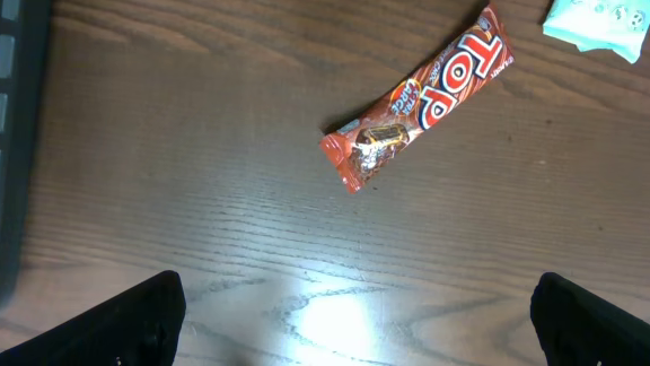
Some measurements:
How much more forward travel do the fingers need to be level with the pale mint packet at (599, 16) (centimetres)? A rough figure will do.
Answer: 24 centimetres
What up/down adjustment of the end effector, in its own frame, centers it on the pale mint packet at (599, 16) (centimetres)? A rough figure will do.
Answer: Up 5 centimetres
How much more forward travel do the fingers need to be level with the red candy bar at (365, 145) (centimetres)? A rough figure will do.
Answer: 19 centimetres
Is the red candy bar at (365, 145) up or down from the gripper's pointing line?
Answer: Down
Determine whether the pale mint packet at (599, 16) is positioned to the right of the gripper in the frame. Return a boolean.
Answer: True
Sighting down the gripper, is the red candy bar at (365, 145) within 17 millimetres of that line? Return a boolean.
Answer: False
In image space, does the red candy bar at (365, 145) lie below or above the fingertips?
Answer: Above
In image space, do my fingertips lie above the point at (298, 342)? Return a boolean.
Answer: True
